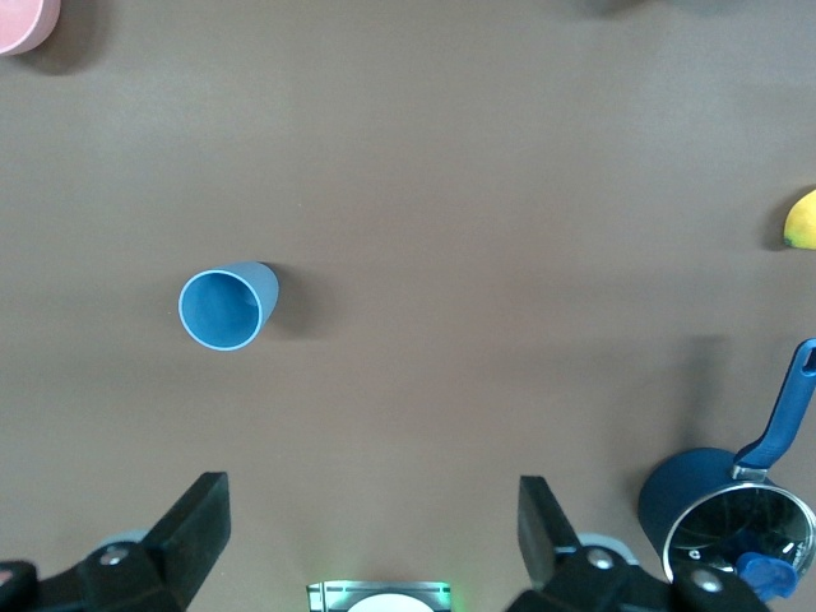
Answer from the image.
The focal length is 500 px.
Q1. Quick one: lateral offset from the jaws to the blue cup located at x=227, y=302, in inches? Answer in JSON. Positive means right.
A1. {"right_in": -7}

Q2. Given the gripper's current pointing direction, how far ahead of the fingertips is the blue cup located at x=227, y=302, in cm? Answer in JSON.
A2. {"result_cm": 38}

